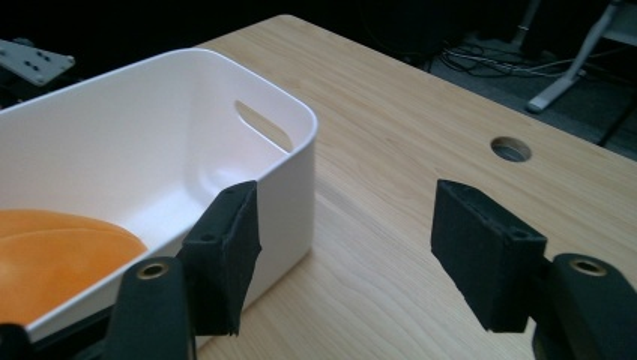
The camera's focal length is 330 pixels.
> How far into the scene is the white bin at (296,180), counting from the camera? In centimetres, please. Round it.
21
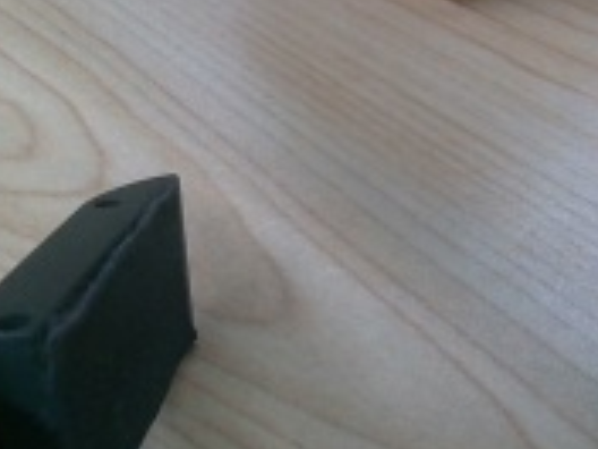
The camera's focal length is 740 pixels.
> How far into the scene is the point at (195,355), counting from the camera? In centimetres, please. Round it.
11
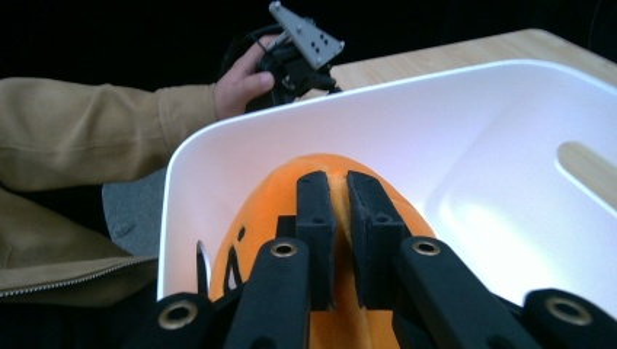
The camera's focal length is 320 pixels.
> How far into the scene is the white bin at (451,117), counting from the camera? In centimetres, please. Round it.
24
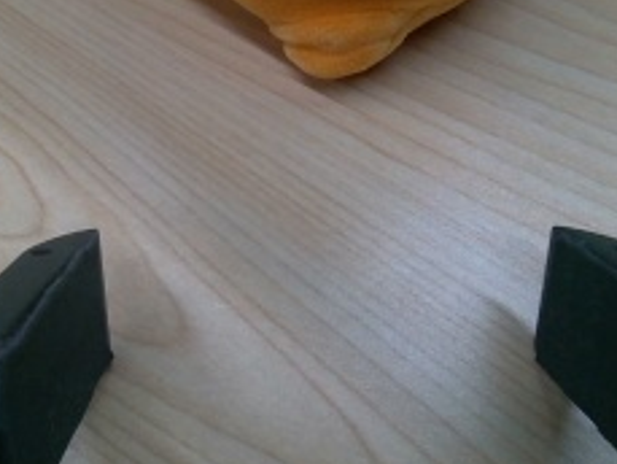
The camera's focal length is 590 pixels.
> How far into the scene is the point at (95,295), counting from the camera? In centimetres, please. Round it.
8
